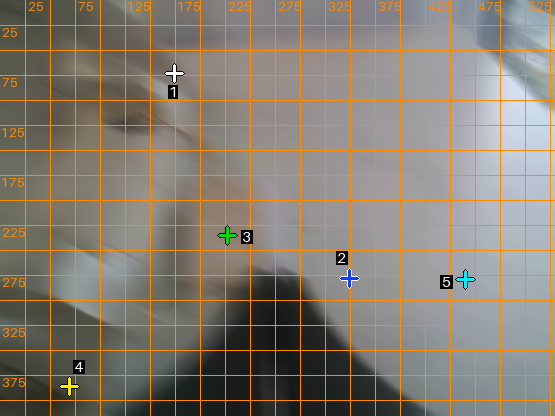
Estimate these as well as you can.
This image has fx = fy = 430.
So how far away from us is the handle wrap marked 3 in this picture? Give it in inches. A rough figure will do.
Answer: 13 inches
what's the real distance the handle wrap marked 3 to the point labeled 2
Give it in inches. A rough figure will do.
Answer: 4 inches
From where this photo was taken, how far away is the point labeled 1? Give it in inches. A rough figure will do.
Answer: 15 inches
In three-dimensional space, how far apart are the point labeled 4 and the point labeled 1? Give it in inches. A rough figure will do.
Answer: 10 inches
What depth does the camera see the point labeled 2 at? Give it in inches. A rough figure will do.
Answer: 12 inches
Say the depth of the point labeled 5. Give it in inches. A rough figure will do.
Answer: 11 inches
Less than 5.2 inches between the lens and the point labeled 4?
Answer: No
